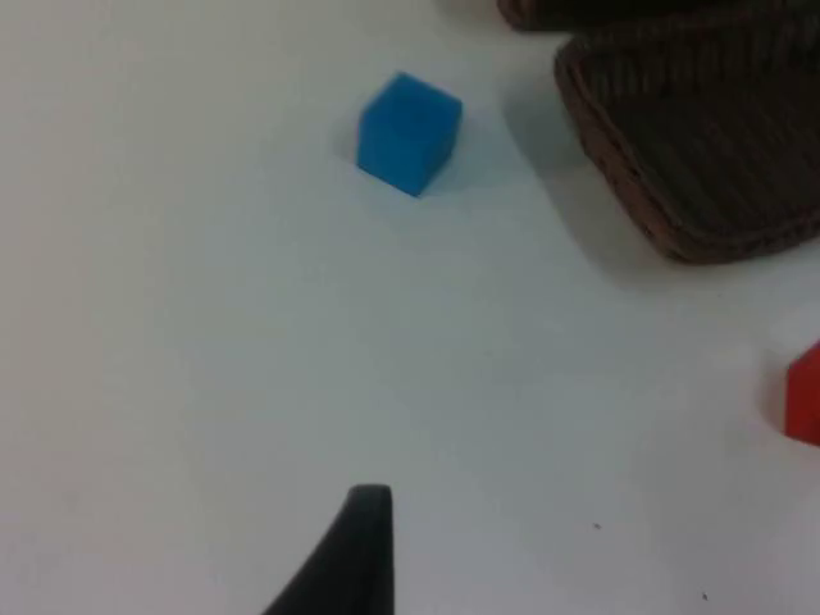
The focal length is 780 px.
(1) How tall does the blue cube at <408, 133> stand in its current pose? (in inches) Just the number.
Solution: 1.9
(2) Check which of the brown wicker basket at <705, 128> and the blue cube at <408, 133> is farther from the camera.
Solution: brown wicker basket
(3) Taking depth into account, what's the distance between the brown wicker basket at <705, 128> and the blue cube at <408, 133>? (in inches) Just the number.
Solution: 8.9
